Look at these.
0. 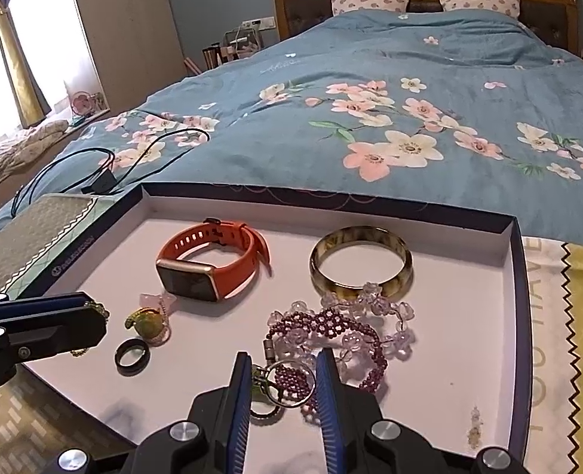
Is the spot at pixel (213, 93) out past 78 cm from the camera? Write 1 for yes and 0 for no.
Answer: 1
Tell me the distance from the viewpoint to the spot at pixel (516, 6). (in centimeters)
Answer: 134.1 cm
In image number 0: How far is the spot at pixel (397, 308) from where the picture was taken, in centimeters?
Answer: 17.4 cm
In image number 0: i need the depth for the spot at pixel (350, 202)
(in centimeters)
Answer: 24.1 cm
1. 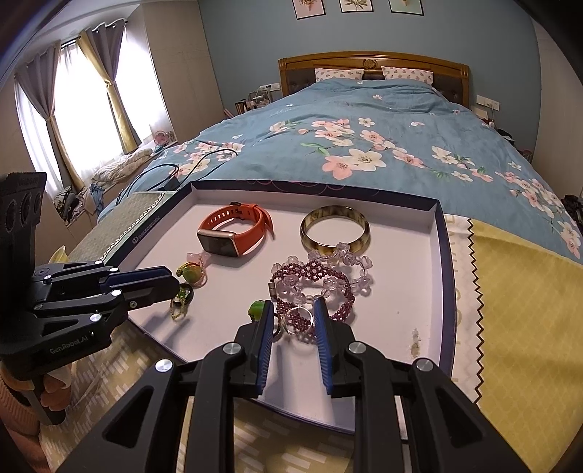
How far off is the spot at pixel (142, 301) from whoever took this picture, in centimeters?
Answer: 12.4 cm
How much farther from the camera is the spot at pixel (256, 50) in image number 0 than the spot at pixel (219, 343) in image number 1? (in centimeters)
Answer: 217.0 cm
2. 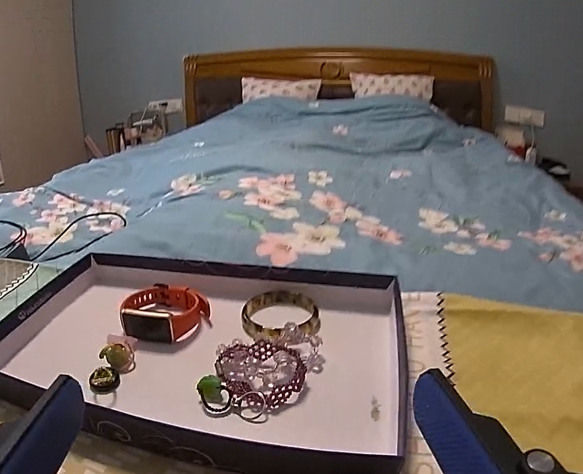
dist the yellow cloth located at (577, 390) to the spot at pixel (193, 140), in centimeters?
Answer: 165.6 cm
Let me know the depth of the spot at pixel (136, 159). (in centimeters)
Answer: 135.6 cm
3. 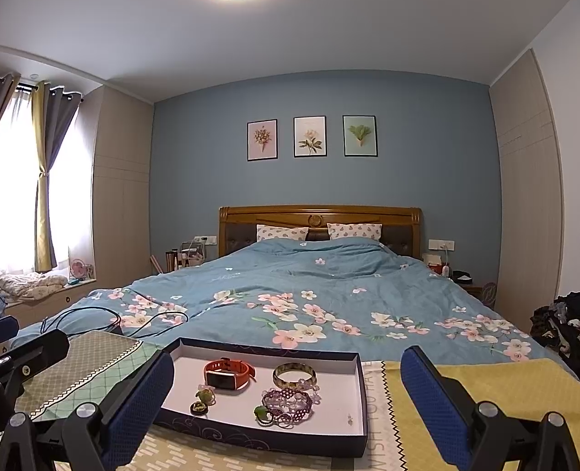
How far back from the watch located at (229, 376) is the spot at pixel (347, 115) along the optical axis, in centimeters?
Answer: 209.9 cm
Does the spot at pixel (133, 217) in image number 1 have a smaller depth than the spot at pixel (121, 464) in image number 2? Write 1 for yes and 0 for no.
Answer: 0
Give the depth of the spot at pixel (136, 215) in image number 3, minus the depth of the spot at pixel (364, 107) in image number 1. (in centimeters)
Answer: 187.4 cm
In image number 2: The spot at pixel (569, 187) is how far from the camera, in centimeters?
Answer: 201.5 cm
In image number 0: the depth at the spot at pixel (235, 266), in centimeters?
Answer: 21.6 cm
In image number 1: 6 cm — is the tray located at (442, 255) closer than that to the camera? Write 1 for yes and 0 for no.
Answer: 0
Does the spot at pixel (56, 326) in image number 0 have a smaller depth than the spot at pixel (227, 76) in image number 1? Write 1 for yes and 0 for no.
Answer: 1
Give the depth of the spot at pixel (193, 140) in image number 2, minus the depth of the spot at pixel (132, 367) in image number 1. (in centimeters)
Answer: 154.1 cm
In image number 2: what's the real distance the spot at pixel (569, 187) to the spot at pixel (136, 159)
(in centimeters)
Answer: 229.8 cm
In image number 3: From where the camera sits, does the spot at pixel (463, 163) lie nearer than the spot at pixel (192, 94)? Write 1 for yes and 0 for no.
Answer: 1
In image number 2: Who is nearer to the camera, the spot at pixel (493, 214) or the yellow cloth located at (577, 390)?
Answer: The yellow cloth located at (577, 390)
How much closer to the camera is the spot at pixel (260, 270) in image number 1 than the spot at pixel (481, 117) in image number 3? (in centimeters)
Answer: 194.1 cm
